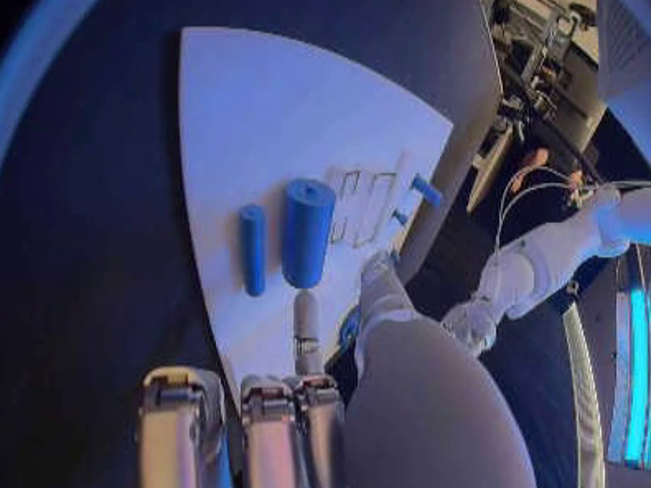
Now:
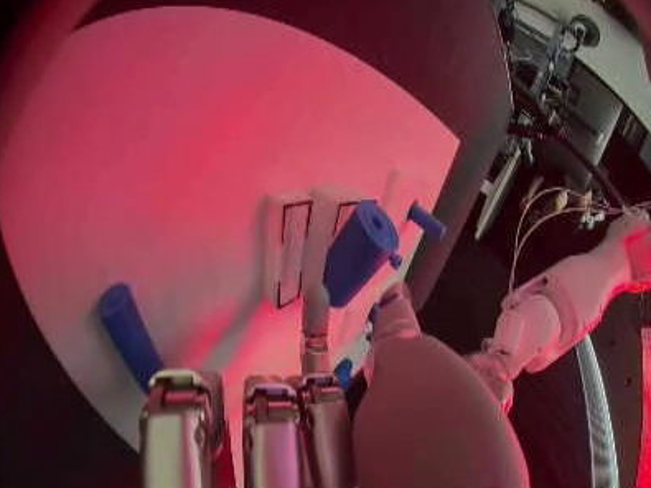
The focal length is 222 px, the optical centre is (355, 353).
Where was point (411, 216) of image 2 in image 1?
[414, 185]
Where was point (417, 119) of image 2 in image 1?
[422, 113]
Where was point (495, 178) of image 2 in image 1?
[487, 153]
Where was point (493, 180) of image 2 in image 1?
[485, 155]
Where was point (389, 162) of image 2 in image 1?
[402, 145]
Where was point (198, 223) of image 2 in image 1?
[296, 174]
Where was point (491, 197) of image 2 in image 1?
[484, 169]
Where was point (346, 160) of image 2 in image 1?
[377, 144]
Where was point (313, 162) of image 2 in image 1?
[359, 144]
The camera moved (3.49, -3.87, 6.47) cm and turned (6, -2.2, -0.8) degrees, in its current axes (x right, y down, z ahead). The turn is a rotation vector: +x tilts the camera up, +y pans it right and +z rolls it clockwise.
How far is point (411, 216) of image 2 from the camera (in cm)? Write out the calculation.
In image 1: (414, 185)
Lens distortion: too large to triangulate
Estimated depth ≈ 22.0 cm
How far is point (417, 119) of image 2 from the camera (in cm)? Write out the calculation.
In image 1: (422, 113)
Lens distortion: too large to triangulate
Estimated depth ≈ 14.6 cm
